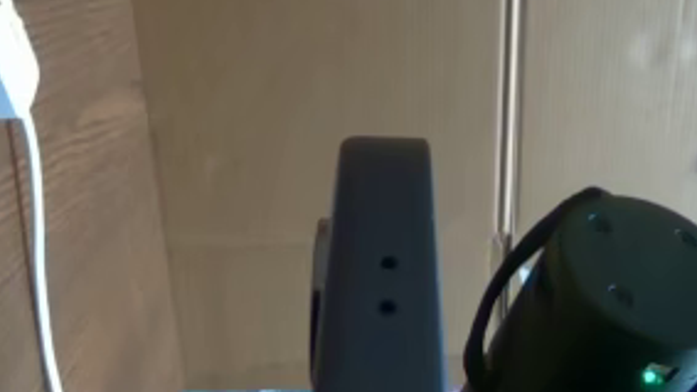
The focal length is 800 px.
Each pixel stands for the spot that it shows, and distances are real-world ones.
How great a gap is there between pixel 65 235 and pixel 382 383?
2.123ft

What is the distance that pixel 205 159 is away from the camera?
99.3 cm

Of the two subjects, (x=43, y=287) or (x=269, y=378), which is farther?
(x=269, y=378)

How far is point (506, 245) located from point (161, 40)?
0.498m

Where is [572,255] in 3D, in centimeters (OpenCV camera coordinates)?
(6.2, 1.7, 22.4)

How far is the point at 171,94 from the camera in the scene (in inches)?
38.20

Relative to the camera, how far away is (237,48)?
3.146 feet

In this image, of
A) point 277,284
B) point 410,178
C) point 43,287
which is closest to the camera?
point 410,178

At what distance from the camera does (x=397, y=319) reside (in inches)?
3.45

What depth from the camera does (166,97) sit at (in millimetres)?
971

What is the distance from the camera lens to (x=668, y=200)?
40.27 inches

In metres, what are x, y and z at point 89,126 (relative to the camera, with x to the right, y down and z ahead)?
(-0.245, -0.064, 0.758)

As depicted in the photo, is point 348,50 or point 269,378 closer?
point 348,50

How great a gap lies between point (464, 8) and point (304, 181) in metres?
0.280

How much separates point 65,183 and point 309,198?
0.381 m

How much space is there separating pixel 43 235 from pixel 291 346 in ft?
1.653

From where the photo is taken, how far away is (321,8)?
3.119ft

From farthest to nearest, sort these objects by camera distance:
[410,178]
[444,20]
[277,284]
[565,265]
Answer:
[277,284], [444,20], [565,265], [410,178]

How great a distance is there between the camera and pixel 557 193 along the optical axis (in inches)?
40.07

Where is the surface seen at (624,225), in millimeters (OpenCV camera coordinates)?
(82, 9, 240)

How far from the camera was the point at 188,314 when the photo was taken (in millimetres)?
1045

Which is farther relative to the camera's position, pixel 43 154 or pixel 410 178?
pixel 43 154

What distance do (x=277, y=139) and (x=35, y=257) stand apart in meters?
0.434
